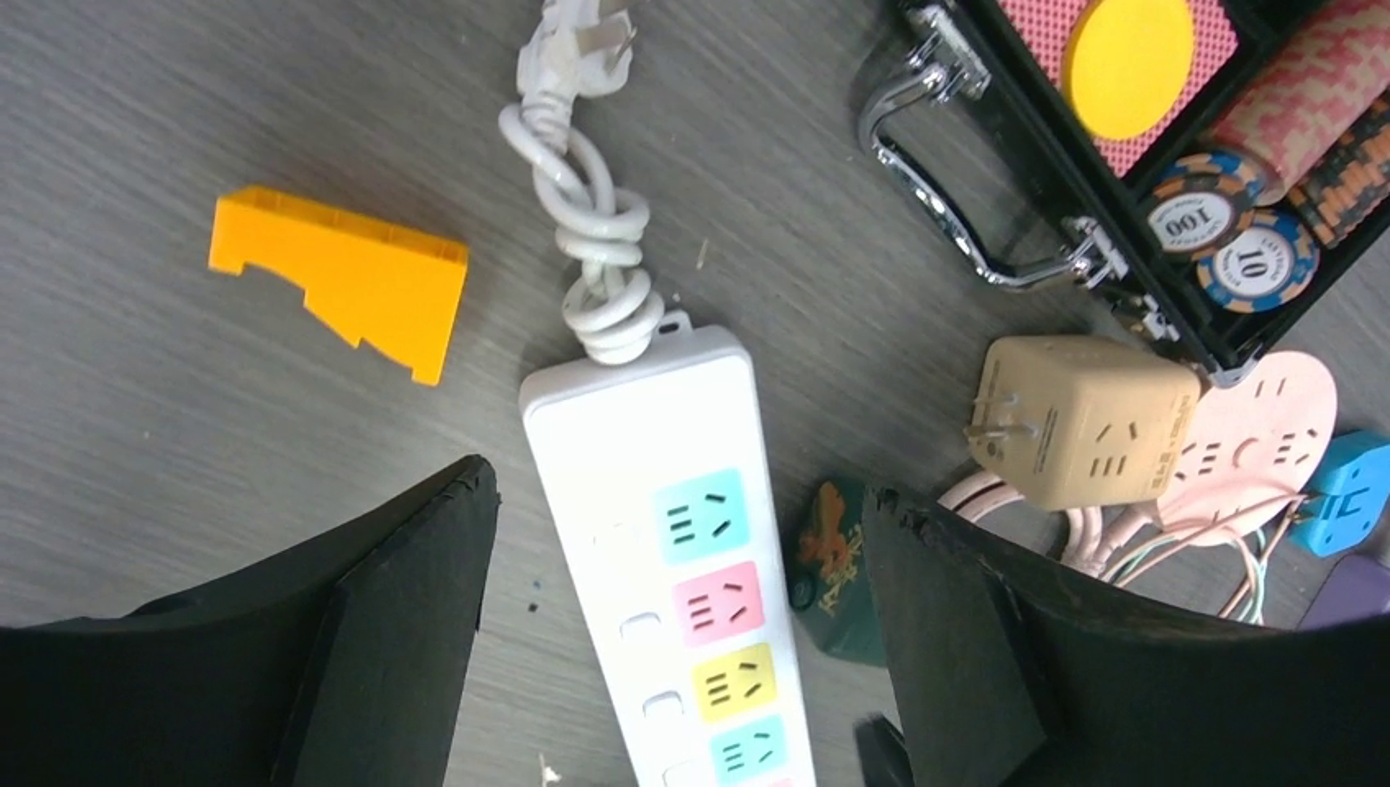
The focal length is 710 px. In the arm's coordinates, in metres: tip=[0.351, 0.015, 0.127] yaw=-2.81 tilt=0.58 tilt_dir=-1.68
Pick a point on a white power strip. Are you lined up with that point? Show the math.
White power strip: at (645, 430)
Spot straight below the gripper: (610, 359)
Error right in the image ≈ 0.011 m
Error up in the image ≈ -0.025 m
Image right, in the arm's axes = (cos(yaw), sin(yaw)) = (cos(-2.81), sin(-2.81)) = (-0.946, -0.326)
Image up, in the arm's axes = (-sin(yaw), cos(yaw)) = (0.326, -0.946)
Move = error right × image right + error up × image up = 0.011 × (-0.946, -0.326) + (-0.025) × (0.326, -0.946) = (-0.019, 0.020) m
Target = tip + move = (0.351, 0.015) + (-0.019, 0.020) = (0.332, 0.035) m
Length of the move = √((-0.019)² + 0.020²) = 0.028 m
Lined up (within 0.02 m)? 0.028 ≥ 0.02, so no
